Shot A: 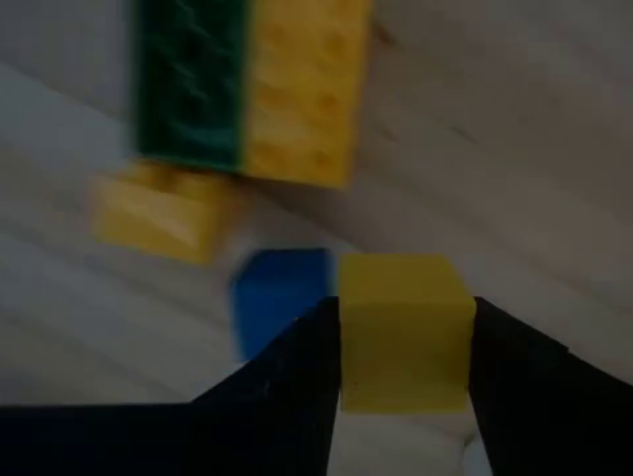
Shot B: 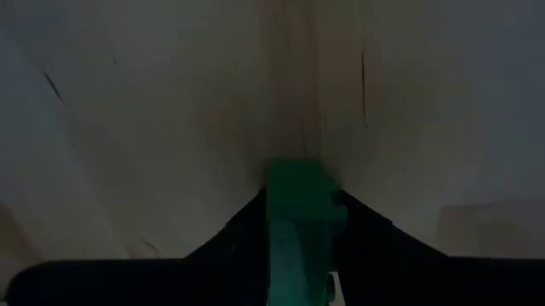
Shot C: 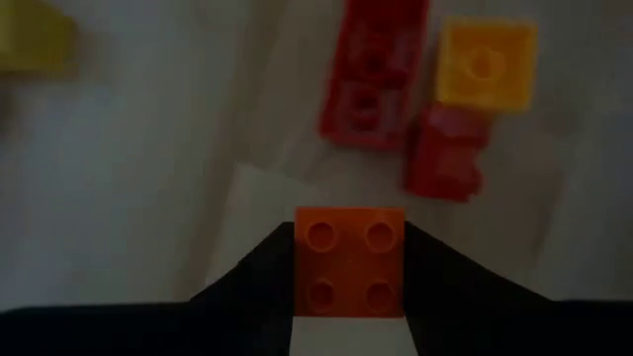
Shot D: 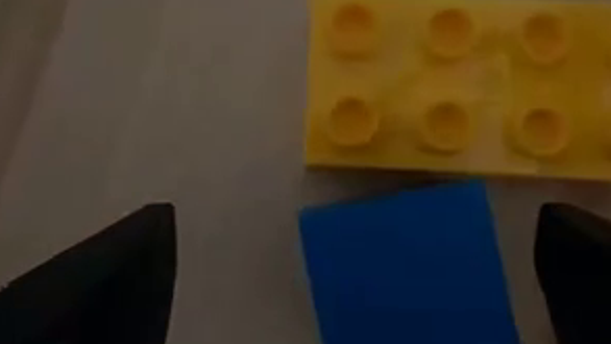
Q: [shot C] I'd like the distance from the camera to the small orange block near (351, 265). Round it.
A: 3 inches.
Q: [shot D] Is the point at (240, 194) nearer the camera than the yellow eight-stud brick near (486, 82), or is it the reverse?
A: The yellow eight-stud brick near (486, 82).
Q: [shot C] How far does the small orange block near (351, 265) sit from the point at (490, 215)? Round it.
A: 3 inches.
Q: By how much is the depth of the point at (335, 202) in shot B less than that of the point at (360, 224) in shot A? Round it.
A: 3 inches.
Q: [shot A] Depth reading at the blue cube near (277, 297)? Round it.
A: 5 inches.
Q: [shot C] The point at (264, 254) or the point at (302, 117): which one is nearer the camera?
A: The point at (264, 254).
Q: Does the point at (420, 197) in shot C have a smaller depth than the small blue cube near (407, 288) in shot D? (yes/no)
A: No.
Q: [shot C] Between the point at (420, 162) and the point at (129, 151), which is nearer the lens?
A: The point at (420, 162).
